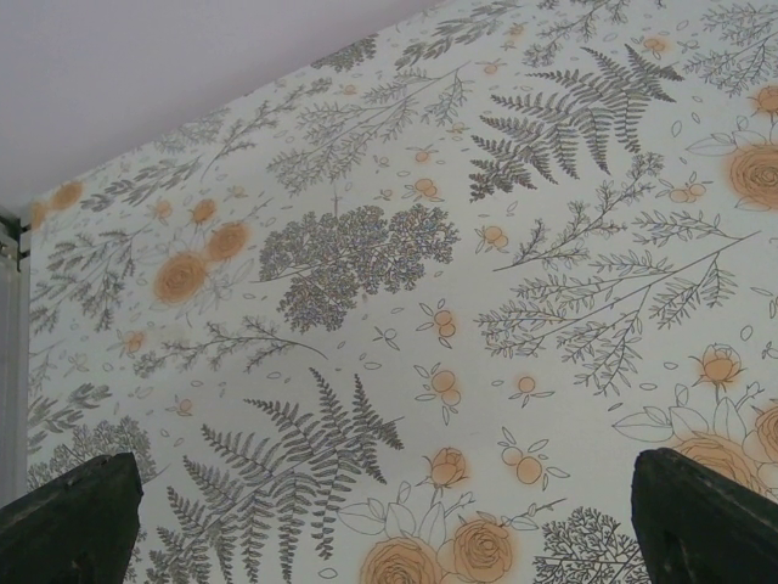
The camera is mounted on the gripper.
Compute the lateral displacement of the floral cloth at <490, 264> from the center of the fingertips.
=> About 2.5 inches right.
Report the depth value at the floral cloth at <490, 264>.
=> Roughly 12.0 inches.
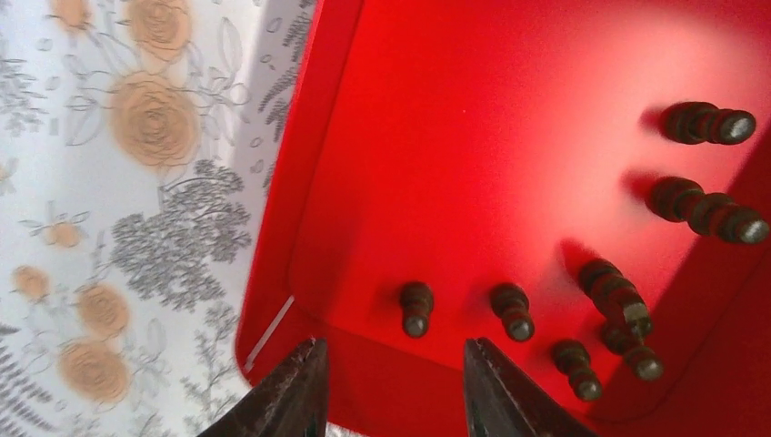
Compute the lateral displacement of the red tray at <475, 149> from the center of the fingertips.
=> About 1.3 inches right.
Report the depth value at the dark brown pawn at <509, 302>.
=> Roughly 6.4 inches.
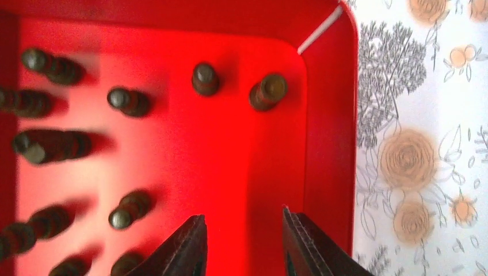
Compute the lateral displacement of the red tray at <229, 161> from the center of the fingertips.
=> About 0.5 inches left.
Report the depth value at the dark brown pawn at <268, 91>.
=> Roughly 4.6 inches.
